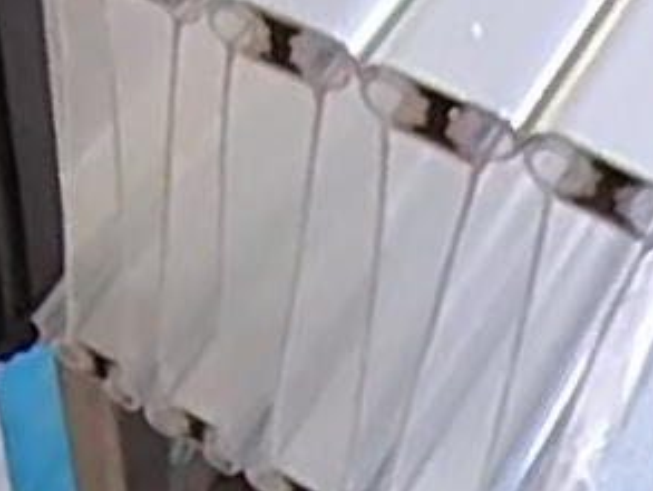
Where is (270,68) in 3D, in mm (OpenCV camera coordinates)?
(-5, -16, 151)

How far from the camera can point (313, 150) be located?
0.157 m

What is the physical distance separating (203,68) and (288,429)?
55 millimetres

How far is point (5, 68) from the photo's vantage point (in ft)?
0.597

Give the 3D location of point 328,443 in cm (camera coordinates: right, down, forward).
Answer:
(0.0, 2.3, 19.4)

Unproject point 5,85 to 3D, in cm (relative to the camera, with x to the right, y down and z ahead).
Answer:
(-3.6, -1.8, 18.4)

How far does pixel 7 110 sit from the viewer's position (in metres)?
0.188

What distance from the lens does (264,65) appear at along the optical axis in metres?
0.151

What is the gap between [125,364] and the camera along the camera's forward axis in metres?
0.209

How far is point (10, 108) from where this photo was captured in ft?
0.615

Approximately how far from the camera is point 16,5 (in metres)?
0.174

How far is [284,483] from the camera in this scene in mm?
202

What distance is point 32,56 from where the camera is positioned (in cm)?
18.3
